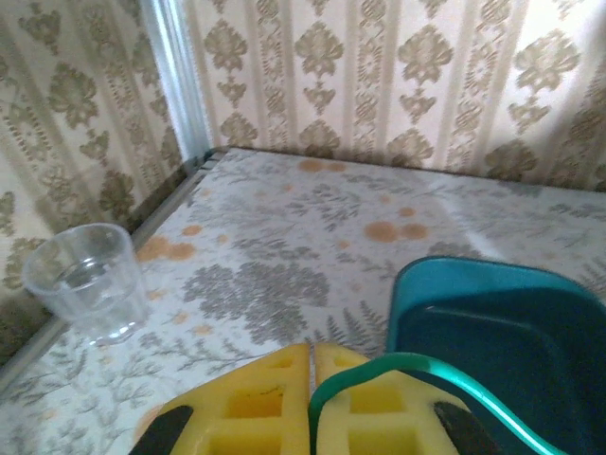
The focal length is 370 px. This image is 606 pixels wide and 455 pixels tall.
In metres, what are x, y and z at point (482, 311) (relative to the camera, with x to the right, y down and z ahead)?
(0.164, 0.077, 0.341)

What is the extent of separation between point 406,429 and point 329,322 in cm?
30.1

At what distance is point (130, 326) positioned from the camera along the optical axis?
34.4 centimetres

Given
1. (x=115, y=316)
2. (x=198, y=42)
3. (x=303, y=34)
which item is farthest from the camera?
(x=198, y=42)

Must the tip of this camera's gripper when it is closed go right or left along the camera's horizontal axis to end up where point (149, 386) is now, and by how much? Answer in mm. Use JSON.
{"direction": "left", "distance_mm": 135}

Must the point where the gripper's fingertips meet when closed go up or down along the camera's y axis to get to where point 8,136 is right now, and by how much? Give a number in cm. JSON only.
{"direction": "up", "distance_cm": 12.4}

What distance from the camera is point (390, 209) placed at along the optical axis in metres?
0.486

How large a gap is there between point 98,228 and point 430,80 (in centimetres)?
43.5

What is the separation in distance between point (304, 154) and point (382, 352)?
14.86 inches

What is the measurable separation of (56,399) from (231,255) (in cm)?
20.7

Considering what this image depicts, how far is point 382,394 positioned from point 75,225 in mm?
479

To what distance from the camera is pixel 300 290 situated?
1.264 ft

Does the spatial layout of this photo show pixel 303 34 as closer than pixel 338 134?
Yes

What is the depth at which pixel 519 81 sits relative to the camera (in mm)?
459

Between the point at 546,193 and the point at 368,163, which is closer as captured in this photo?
the point at 546,193

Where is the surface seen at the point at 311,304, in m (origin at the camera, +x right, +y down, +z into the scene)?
(0.006, 0.077, 0.371)

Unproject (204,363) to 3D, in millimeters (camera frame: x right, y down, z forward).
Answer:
(-90, 120, 325)

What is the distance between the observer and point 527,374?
0.301m

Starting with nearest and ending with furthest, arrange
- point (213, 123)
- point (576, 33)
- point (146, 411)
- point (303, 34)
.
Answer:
1. point (146, 411)
2. point (576, 33)
3. point (303, 34)
4. point (213, 123)

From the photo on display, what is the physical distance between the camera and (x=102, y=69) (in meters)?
0.448

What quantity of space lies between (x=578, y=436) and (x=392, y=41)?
451 millimetres

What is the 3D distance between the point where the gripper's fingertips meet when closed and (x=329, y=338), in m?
0.256

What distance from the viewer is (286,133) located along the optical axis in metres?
0.602

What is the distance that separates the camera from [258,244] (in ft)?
1.452

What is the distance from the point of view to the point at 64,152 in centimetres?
41.8

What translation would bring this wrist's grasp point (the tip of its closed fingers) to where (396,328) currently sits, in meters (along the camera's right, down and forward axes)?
(0.071, 0.047, 0.204)

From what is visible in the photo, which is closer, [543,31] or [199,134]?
[543,31]
